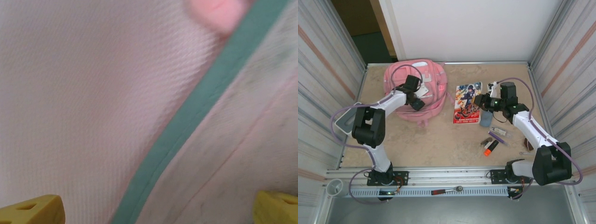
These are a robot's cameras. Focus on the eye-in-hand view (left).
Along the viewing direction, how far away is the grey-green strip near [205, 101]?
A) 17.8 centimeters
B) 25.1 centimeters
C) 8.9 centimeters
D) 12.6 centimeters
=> C
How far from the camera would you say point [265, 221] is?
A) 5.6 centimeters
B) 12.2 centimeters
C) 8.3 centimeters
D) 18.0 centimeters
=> C
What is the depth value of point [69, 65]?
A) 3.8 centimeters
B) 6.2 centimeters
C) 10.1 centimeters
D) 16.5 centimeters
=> C
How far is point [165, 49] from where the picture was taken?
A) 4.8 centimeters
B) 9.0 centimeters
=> B
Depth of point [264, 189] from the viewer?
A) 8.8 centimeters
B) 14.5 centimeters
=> A
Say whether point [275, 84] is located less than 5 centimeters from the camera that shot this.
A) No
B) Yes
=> A
